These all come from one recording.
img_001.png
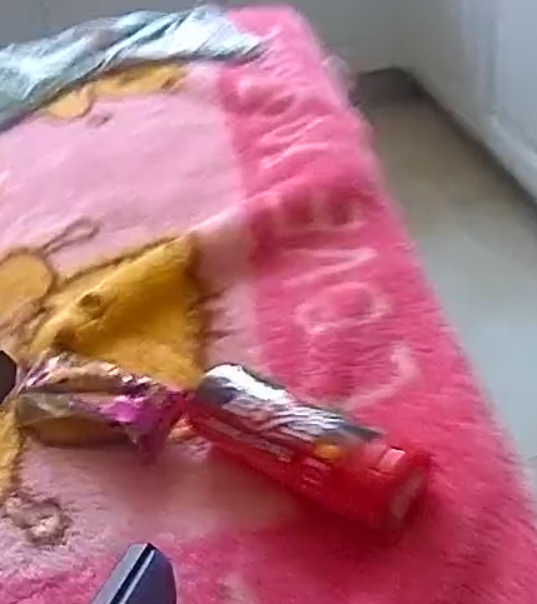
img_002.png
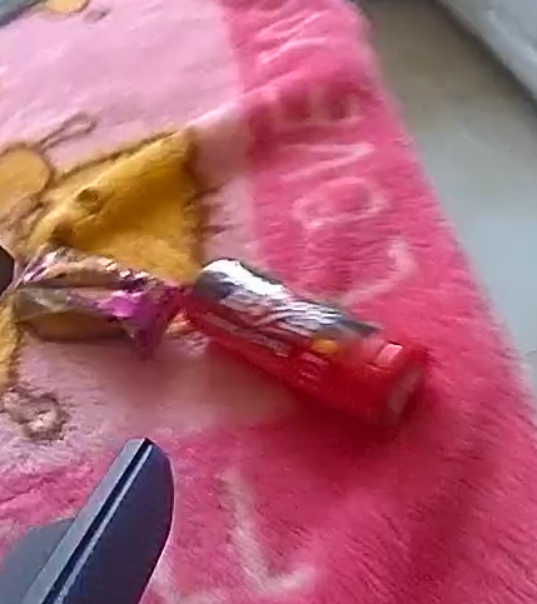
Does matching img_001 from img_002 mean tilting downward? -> No
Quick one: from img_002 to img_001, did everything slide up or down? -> Down
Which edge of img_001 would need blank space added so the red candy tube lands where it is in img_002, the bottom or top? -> Bottom
